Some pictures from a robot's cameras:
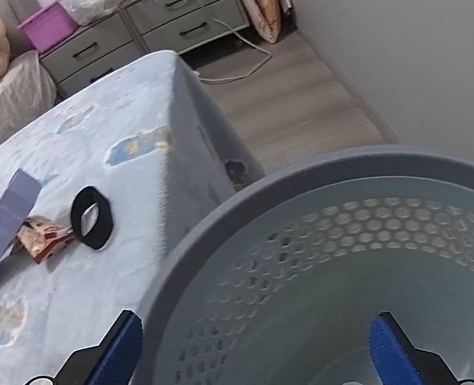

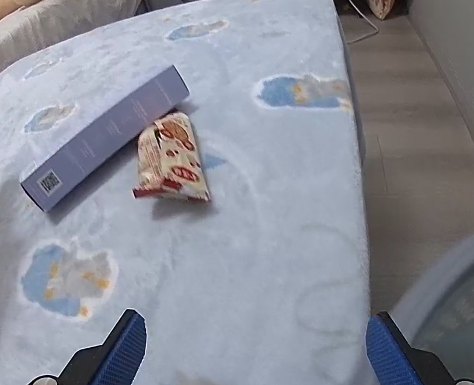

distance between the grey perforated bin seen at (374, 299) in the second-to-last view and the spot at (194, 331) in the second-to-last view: 16.8 centimetres
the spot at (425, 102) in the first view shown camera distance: 56.0 centimetres
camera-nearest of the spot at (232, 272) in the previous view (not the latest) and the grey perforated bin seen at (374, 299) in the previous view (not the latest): the spot at (232, 272) in the previous view (not the latest)
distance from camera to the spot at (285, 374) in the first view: 31.1 centimetres
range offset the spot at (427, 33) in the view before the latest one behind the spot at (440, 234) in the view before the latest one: 23.0 centimetres
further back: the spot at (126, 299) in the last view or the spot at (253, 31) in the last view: the spot at (253, 31) in the last view
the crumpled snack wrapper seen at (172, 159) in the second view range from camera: 21.5 centimetres
